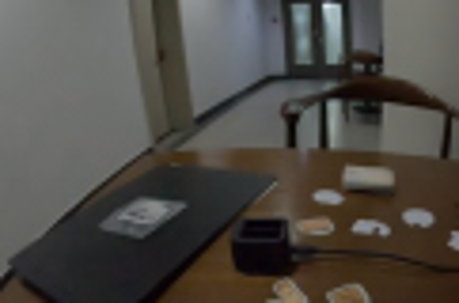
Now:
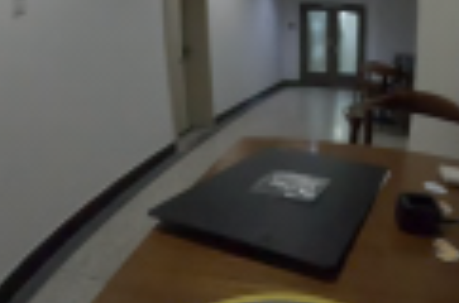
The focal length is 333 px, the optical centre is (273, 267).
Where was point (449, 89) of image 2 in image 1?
[418, 72]
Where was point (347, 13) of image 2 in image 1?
[330, 3]
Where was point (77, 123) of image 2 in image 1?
[46, 139]
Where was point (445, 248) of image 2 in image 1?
[284, 291]
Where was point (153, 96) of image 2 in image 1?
[125, 104]
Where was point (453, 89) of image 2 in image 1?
[421, 72]
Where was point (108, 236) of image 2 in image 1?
hidden
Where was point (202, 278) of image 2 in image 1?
out of view
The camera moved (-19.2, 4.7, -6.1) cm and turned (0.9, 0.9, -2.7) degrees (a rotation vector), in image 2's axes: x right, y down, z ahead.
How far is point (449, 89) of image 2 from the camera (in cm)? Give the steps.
Match in image 1: (418, 72)
Lens distortion: too large to triangulate
Depth by eye ≈ 128.6 cm
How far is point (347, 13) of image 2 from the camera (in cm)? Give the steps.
Match in image 1: (330, 3)
Lens distortion: too large to triangulate
Depth by eye ≈ 492.2 cm
